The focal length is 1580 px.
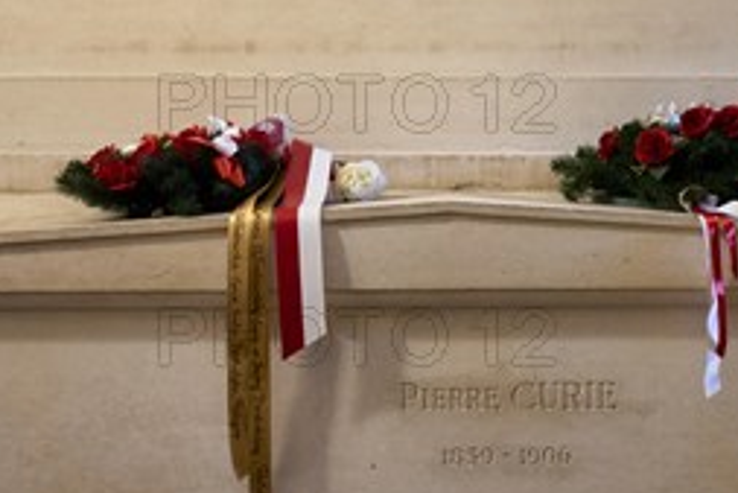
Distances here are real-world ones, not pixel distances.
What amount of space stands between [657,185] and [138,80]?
5.32ft

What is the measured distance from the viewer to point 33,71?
15.4 feet

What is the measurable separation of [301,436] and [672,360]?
883mm

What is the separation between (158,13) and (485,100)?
1.01 m

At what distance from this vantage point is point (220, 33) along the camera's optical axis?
15.4 ft

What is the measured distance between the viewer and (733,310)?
3668 mm

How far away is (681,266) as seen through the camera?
358 cm

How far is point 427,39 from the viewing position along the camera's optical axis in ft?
15.3

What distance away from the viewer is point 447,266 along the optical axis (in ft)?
11.8

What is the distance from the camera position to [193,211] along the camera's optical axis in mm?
3834

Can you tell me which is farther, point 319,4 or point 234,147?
point 319,4

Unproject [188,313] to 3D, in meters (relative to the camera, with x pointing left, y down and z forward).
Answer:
(0.42, 0.16, 3.72)

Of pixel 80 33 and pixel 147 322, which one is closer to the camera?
pixel 147 322

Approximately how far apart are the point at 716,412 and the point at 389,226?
0.88m

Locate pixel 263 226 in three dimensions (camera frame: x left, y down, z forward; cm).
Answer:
(24, -5, 362)

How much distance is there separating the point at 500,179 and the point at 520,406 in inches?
38.8

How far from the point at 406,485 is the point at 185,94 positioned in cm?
150

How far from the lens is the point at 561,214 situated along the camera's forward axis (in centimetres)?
359

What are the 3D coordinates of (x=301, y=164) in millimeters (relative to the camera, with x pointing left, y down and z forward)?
(170, -208, 4023)

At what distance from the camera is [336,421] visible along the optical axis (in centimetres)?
370

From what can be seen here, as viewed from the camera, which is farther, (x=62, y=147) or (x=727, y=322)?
(x=62, y=147)
